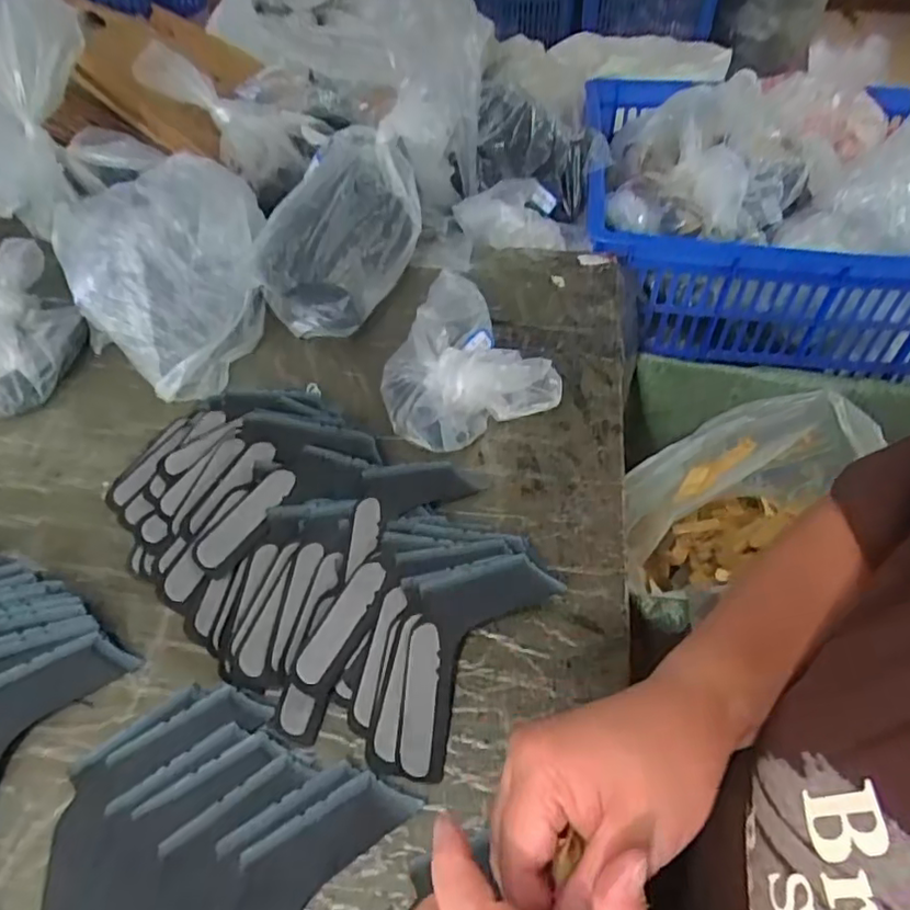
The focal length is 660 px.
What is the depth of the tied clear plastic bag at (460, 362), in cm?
56.8
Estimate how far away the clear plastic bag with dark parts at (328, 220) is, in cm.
65.8
